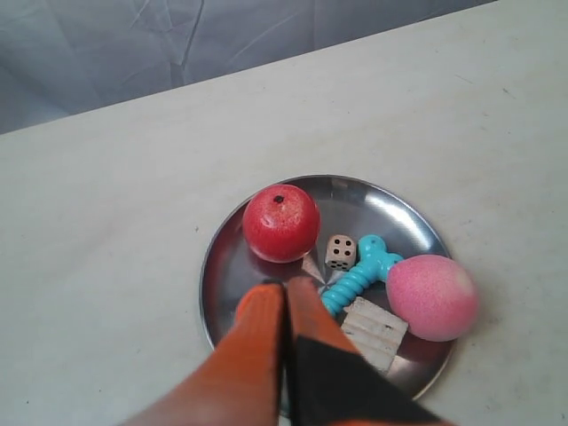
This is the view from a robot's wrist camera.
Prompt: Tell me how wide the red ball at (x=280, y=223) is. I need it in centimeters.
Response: 7.9 cm

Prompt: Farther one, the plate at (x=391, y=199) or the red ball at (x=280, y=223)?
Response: the plate

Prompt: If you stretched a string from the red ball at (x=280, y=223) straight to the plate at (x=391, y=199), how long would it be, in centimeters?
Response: 15.1 cm

